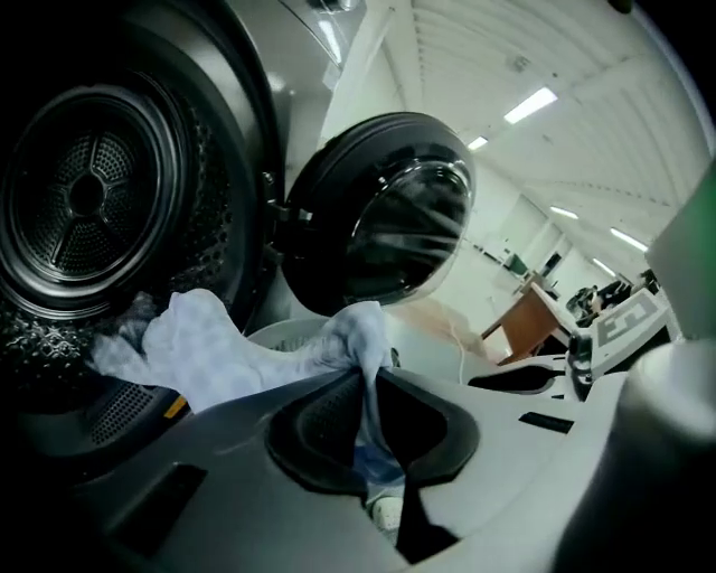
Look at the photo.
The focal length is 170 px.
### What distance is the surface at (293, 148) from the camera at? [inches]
6.7 in

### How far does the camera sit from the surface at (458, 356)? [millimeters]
808 mm

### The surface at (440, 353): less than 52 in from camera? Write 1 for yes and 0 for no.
1

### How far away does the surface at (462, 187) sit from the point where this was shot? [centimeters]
27.3 cm

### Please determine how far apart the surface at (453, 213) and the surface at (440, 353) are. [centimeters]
71.1 cm

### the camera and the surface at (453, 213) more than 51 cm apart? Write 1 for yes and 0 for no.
0

